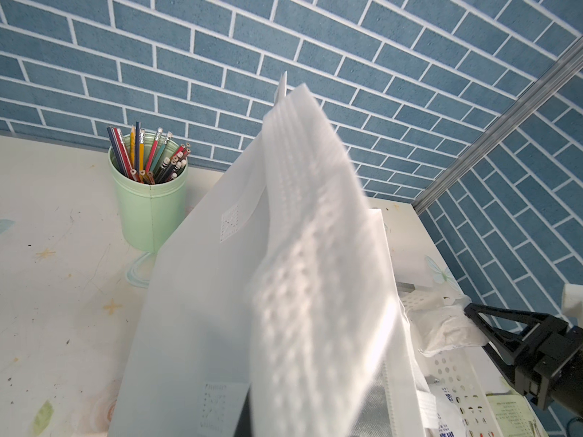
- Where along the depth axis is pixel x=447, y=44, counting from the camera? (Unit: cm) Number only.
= 54.1
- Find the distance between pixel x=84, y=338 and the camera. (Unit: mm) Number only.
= 306
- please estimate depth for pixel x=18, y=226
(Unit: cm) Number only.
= 35.5
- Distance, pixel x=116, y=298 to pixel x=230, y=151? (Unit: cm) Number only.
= 38.7
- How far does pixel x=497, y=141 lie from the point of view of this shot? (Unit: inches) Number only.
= 28.6
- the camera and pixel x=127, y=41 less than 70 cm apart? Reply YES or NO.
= YES
